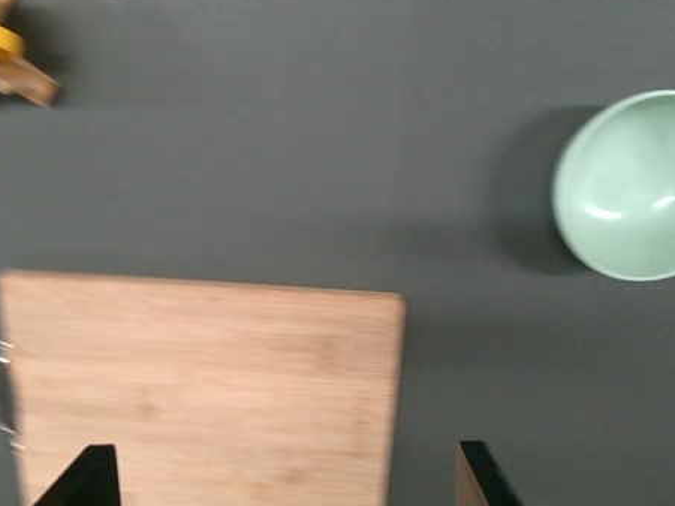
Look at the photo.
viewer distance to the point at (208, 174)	458mm.
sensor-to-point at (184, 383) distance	493mm.
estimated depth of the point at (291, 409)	500mm.
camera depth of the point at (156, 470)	519mm.
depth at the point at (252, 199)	464mm.
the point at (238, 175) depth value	459mm.
